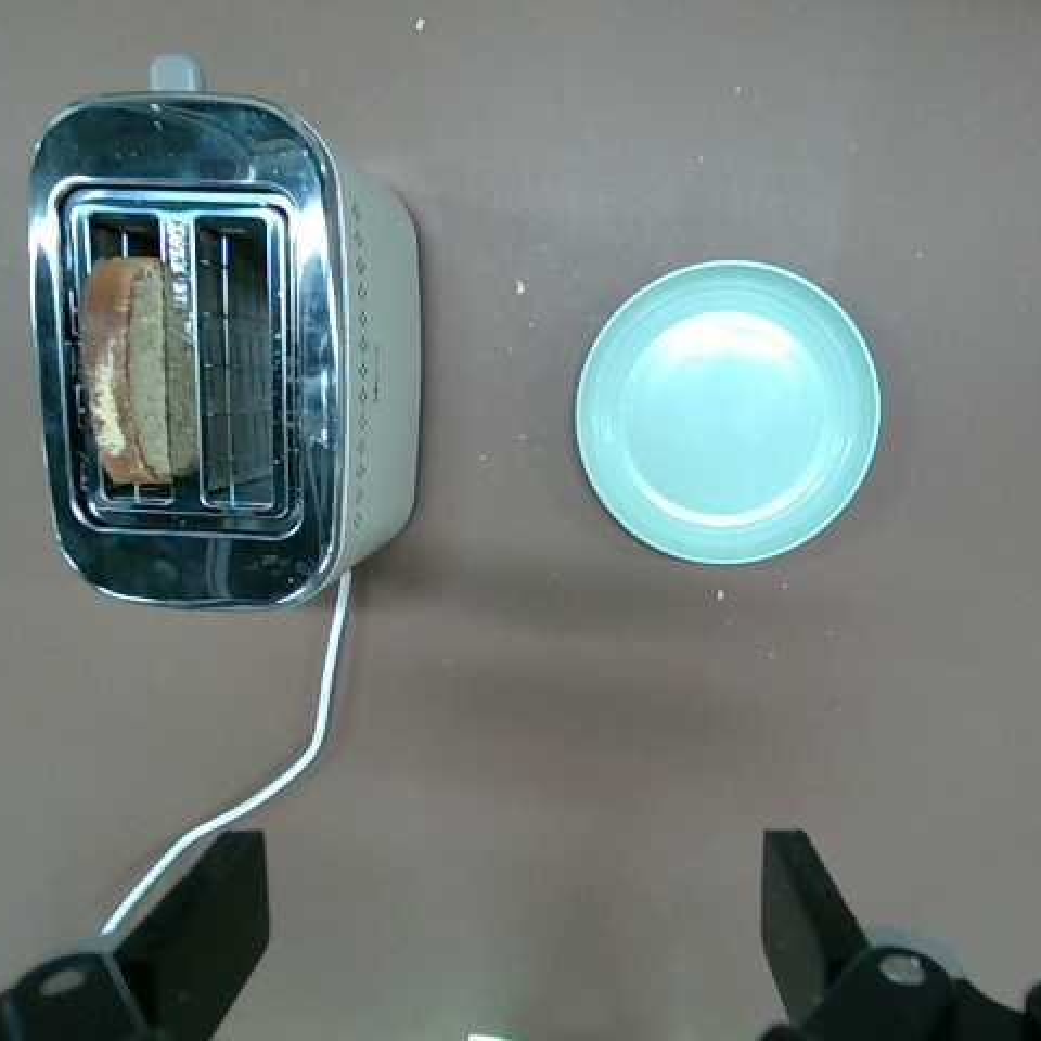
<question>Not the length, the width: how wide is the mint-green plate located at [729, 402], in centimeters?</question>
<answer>For the mint-green plate located at [729, 402], the width is 19.8 cm.</answer>
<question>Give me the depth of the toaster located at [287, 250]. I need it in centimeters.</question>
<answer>The toaster located at [287, 250] has a depth from the camera of 39.3 cm.</answer>
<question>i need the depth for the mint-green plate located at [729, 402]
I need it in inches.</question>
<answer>The mint-green plate located at [729, 402] sits 22.3 in from the camera.</answer>
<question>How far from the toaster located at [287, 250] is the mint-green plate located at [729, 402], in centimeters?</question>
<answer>Going straight from the mint-green plate located at [729, 402] to the toaster located at [287, 250] covers 30.0 cm.</answer>
